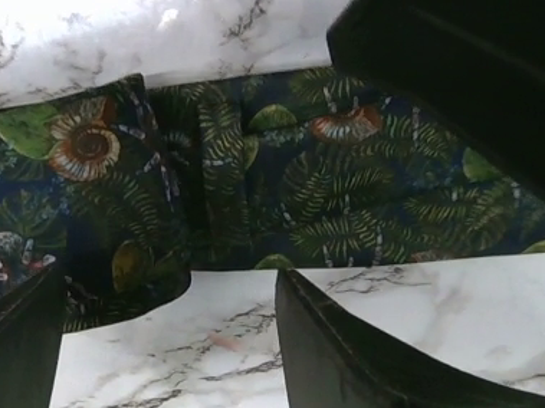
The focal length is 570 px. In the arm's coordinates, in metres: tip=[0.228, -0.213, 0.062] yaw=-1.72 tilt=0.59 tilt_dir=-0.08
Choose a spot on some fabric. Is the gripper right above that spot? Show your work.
Fabric: pixel (121, 184)
Going straight down, the gripper lands at: (169, 270)
Error right in the picture ≈ -0.012 m
Error up in the picture ≈ 0.026 m
Picture right, in the arm's axes = (cos(yaw), sin(yaw)) = (cos(-1.72), sin(-1.72)) = (-0.149, -0.989)
Picture up, in the arm's axes = (-sin(yaw), cos(yaw)) = (0.989, -0.149)
Move = error right × picture right + error up × picture up = -0.012 × (-0.149, -0.989) + 0.026 × (0.989, -0.149) = (0.028, 0.008) m
Target = tip + move = (0.228, -0.213) + (0.028, 0.008) = (0.256, -0.205) m
Distance to move = √(0.028² + 0.008²) = 0.029 m
Lined up (within 0.02 m)? 0.029 ≥ 0.02, so no
